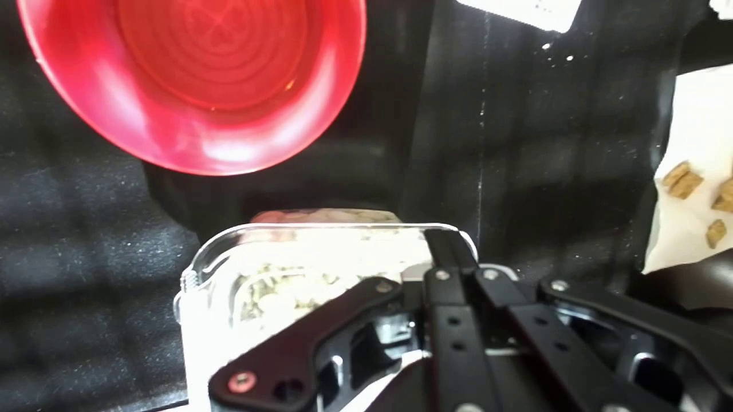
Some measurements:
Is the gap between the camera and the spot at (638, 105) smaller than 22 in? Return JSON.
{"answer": true}

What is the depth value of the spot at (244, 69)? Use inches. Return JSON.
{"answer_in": 8.2}

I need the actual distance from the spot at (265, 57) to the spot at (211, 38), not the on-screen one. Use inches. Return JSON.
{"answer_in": 1.0}

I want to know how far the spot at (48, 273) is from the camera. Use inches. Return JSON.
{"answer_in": 9.1}

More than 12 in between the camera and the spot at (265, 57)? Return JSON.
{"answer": false}

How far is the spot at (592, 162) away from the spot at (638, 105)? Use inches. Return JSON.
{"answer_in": 1.8}

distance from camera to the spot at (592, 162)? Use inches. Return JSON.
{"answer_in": 11.4}

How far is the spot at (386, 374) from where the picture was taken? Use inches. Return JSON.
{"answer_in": 4.7}

